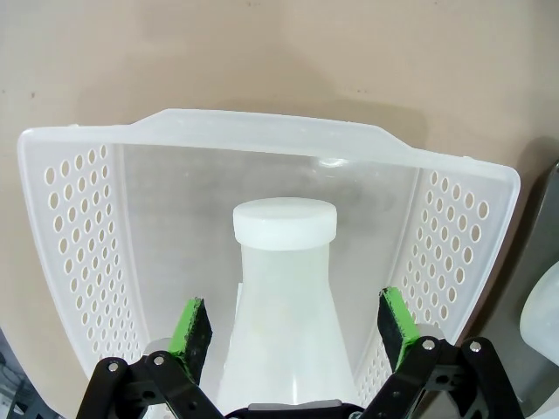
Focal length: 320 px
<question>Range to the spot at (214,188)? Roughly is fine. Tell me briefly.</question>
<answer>18 centimetres or so.</answer>
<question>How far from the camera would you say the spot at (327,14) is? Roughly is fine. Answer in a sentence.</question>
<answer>The spot at (327,14) sits about 14 centimetres away.</answer>
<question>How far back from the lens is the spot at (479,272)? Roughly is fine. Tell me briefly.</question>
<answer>Around 12 centimetres.</answer>
